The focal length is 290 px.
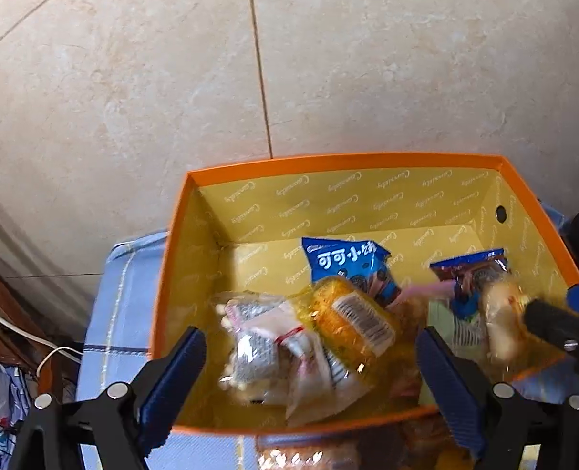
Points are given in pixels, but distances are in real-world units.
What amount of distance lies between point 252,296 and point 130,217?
0.191 metres

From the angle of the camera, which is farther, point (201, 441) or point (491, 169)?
point (491, 169)

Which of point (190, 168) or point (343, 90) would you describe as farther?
point (190, 168)

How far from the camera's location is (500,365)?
0.173 meters

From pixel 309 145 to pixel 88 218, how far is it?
29.3 centimetres

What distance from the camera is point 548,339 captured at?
92mm

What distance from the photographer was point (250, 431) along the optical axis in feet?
0.406

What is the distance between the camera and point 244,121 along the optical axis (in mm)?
237

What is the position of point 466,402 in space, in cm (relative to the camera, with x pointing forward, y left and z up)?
(6.1, -4.9, -4.7)

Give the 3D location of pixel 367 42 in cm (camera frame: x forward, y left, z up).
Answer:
(18.0, -5.5, 14.6)

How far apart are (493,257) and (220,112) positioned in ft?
0.999

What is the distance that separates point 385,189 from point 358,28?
0.536ft

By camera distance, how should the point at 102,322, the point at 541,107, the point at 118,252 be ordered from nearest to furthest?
the point at 541,107, the point at 102,322, the point at 118,252

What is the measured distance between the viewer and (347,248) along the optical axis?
11.42 inches

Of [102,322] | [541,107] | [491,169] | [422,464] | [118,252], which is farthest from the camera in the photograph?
[118,252]

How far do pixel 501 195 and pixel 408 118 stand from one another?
147 mm

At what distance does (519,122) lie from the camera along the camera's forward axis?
215mm

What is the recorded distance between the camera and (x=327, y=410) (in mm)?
183

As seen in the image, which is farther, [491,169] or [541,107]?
[491,169]

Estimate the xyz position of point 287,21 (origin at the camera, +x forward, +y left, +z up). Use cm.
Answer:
(16.9, 0.4, 15.3)

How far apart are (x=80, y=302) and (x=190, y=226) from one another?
1.578ft

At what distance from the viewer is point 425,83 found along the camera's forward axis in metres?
0.202

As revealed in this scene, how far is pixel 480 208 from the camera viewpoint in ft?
1.008
